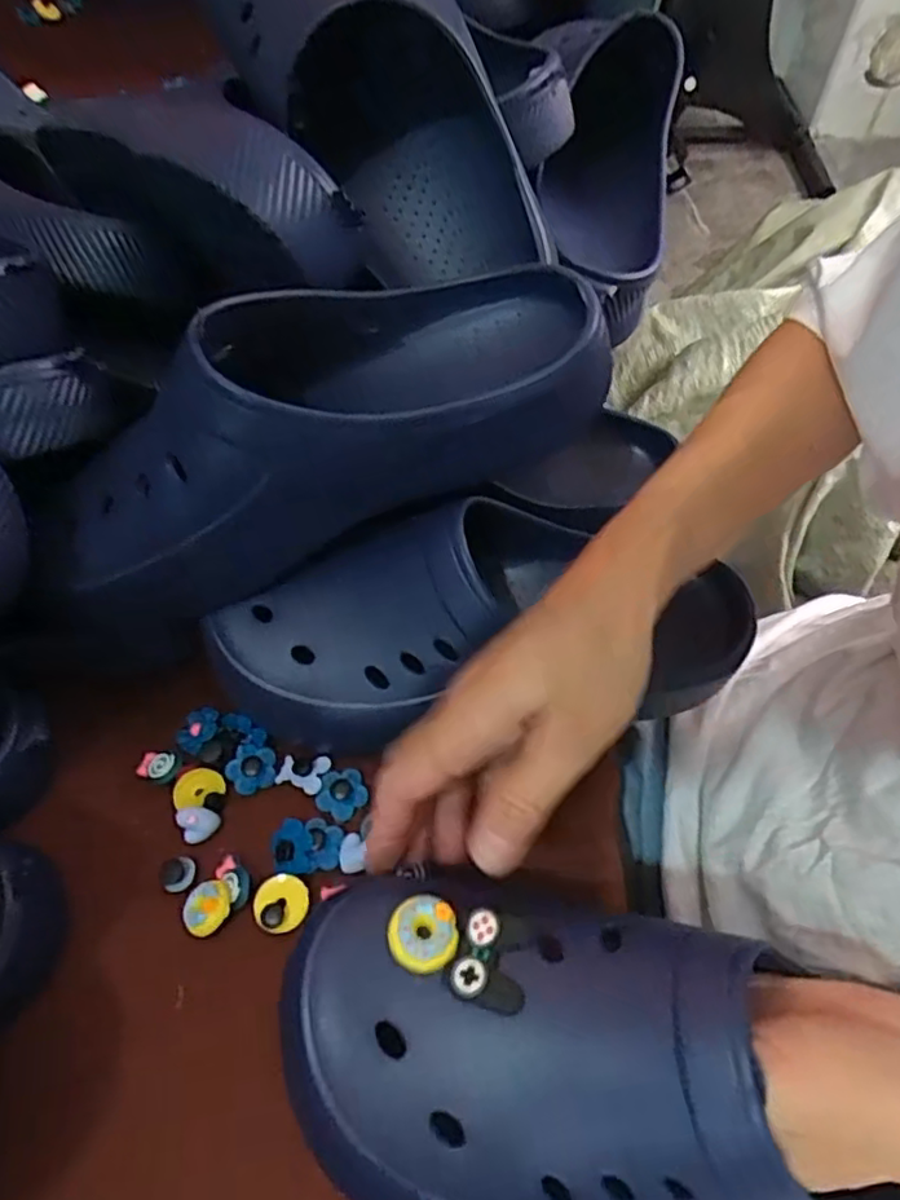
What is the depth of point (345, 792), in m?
0.36
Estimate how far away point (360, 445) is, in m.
0.29
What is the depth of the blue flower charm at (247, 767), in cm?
37.4
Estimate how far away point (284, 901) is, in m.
0.33
